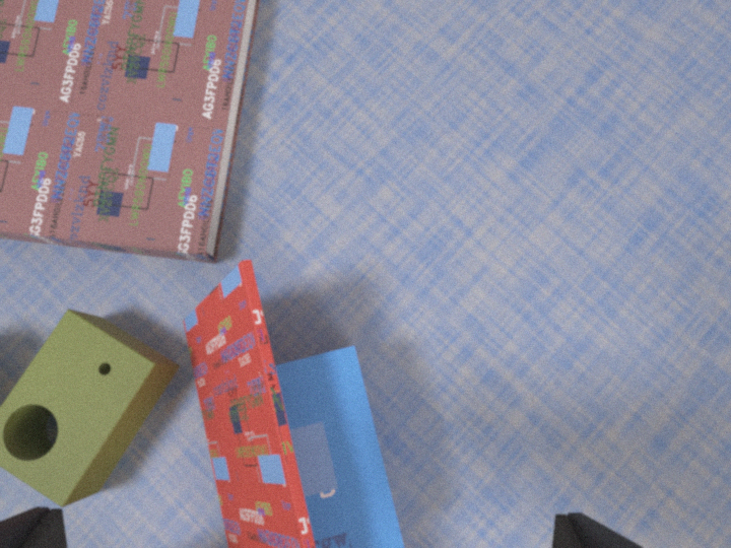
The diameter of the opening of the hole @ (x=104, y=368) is 0.5 cm.
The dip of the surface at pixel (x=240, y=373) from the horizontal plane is 62 deg.
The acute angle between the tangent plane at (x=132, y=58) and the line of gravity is 90 deg.
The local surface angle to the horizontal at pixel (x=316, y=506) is 0 deg.
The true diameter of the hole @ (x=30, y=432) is 2.3 cm.
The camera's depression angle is 80 deg.
